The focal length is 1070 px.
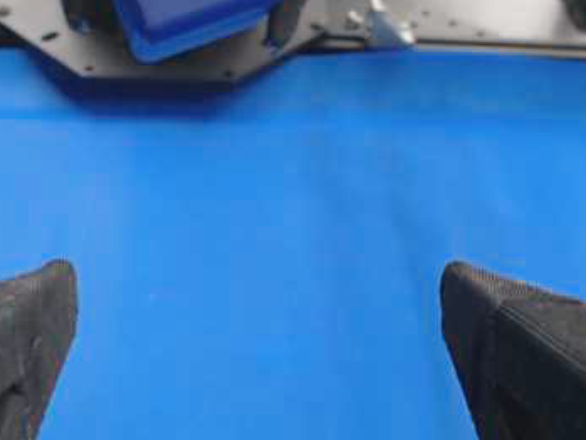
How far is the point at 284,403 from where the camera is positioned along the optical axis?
0.467 metres

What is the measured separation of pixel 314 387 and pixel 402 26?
0.856 feet

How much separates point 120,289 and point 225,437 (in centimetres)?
9.6

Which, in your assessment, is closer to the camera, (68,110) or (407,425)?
(407,425)

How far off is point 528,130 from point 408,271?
14.4 centimetres

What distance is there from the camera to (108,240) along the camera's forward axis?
1.727 feet

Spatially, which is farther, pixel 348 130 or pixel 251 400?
pixel 348 130

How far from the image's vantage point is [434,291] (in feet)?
1.726

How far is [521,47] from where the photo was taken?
2.174ft

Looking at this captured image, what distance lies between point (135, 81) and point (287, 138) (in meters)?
0.091

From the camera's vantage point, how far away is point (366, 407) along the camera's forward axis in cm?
47.1

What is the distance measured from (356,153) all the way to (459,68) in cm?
8.8

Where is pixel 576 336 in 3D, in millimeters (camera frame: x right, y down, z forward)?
(32, 13, 122)

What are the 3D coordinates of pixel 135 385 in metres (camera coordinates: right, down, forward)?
(-0.069, 0.073, 0.465)

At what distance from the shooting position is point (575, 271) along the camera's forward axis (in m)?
0.546

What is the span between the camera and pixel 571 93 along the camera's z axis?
0.642 m

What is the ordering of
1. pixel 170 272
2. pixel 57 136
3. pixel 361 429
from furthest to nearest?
pixel 57 136 > pixel 170 272 > pixel 361 429

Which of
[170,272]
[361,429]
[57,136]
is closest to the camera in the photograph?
[361,429]

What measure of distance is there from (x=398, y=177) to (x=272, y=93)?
3.56 inches

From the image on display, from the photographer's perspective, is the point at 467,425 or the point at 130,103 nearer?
the point at 467,425

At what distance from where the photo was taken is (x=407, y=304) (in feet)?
1.698

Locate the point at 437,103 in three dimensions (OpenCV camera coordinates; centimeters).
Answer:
(8.4, -6.8, 63.0)

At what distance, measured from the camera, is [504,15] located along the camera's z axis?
715mm
